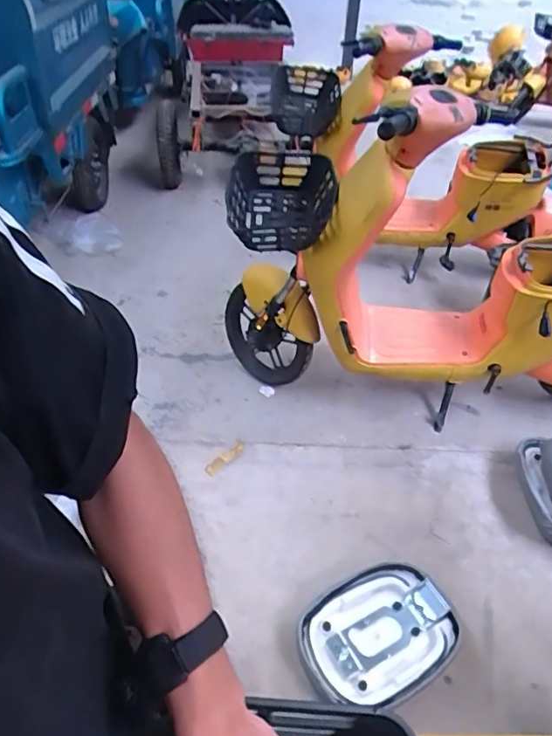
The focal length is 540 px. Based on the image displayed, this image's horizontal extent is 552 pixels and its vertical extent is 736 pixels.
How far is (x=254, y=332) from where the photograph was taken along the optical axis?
2.049 metres

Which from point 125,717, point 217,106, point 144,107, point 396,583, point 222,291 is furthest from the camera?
point 222,291

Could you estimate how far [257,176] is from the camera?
1.435 meters

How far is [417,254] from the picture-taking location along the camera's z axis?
2686mm

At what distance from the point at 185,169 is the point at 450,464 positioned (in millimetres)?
1675

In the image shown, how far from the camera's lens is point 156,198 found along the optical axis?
256.7cm

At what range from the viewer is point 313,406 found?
233.2 centimetres

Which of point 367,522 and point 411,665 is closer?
point 411,665

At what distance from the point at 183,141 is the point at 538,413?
188.3 cm

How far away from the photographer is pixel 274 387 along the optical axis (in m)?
2.275

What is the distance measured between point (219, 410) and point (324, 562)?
27.02 inches

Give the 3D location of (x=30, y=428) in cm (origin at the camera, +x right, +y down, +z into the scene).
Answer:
(-14.1, 3.4, 31.0)

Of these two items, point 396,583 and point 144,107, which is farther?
point 144,107

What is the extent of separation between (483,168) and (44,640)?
222.2cm

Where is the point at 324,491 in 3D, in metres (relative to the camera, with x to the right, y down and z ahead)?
(0.183, 0.466, 2.055)

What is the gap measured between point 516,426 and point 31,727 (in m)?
2.327

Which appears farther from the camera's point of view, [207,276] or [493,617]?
[207,276]

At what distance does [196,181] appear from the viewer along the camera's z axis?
2.515 metres

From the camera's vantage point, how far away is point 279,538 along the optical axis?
187.9cm

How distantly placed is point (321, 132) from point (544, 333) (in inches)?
38.09

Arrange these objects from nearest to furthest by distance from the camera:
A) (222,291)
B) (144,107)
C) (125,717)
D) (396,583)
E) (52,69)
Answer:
(125,717)
(52,69)
(396,583)
(144,107)
(222,291)

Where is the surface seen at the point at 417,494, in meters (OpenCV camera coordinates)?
(0.539, 0.484, 2.079)

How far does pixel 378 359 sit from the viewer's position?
2100 millimetres
